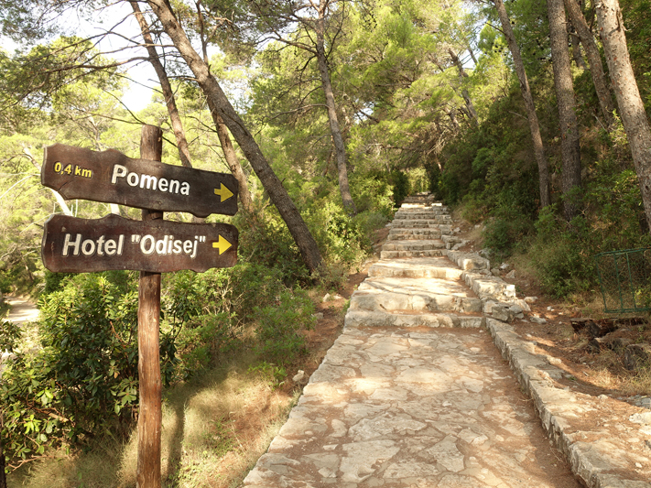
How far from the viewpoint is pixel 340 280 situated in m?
7.84

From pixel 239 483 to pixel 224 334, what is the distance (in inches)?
108

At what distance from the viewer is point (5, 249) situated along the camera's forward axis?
23750mm

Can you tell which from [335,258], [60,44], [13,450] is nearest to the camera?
[13,450]

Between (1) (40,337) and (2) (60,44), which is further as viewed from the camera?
(2) (60,44)

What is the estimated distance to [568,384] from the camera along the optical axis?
3621 millimetres

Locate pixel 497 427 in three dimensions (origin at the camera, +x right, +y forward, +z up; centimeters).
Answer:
(140, 317, -149)

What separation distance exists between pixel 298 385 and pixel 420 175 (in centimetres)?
2913

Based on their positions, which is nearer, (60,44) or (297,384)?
(297,384)

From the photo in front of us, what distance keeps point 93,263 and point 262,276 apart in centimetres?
475

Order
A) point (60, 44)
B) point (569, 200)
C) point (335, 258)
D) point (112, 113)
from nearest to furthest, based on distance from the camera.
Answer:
point (569, 200) < point (335, 258) < point (60, 44) < point (112, 113)

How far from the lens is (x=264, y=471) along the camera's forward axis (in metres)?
2.59

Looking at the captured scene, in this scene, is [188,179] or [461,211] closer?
[188,179]

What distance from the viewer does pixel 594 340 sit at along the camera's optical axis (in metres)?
4.51

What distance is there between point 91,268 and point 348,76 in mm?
15432

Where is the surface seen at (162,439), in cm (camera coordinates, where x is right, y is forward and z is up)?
(-156, 378, -186)

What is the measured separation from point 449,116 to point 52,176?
1955cm

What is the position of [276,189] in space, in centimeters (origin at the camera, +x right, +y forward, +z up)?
(-92, 745, 102)

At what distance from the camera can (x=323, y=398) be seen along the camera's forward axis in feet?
12.1

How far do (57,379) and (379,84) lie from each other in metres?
16.3

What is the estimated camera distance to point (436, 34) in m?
17.2

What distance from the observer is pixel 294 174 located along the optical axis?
68.2 ft

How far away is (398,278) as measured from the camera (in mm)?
8049
